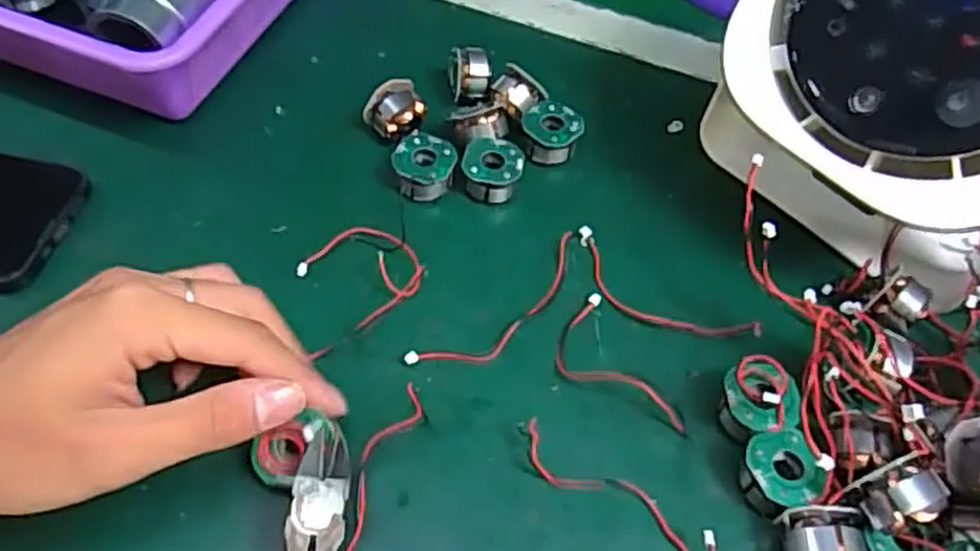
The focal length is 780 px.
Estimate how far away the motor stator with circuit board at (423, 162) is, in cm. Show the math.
Opposite edges: (422, 131), (422, 202)
Real span ≈ 3.8 cm
Span in the image = 202 - 131 = 71 px
Distance from the camera = focal length · real span / span in the image = 780 · 3.8 / 71 = 41.7 cm
